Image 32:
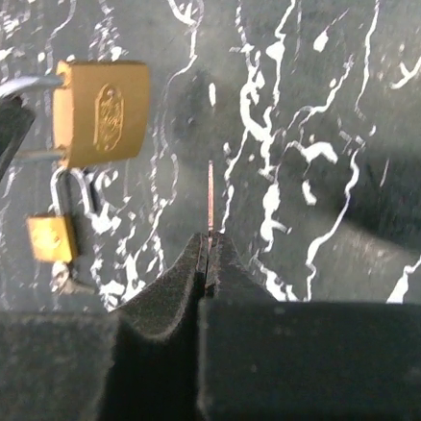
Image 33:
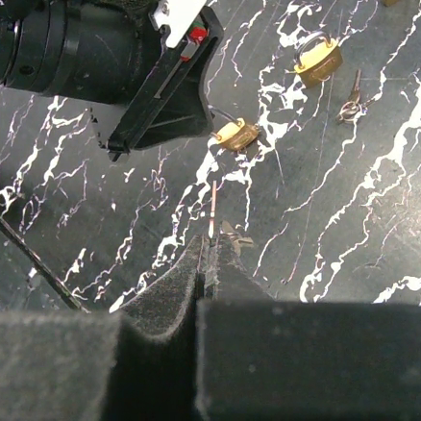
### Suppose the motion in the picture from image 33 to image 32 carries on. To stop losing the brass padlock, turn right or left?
left

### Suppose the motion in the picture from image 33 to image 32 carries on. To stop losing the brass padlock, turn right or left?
left

